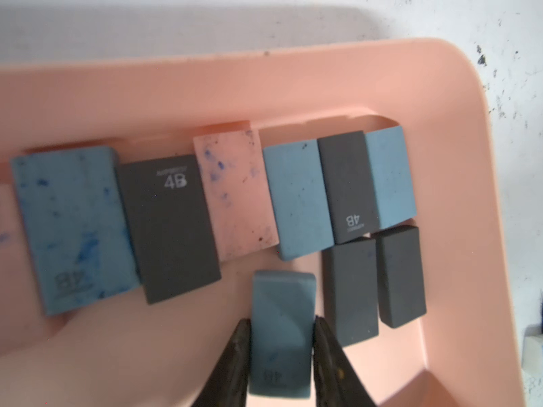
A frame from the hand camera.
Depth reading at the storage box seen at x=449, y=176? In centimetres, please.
10.1 cm
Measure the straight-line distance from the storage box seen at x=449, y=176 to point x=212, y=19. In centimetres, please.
12.1 cm
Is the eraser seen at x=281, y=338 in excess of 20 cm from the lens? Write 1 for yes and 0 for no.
0
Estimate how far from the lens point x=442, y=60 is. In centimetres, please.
8.1 cm
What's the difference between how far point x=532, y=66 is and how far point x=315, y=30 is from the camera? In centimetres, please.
5.7 cm
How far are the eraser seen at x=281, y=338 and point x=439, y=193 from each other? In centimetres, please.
9.4 cm
